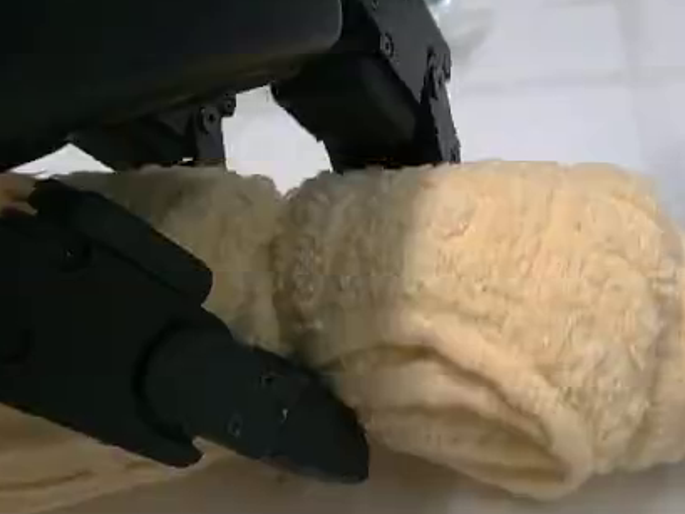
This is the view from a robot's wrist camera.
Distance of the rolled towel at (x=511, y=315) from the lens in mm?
roughly 106 millimetres

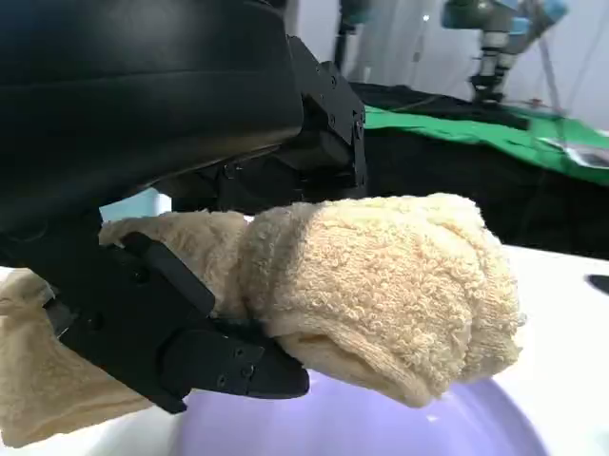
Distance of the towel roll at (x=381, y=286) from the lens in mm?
roughly 99 millimetres

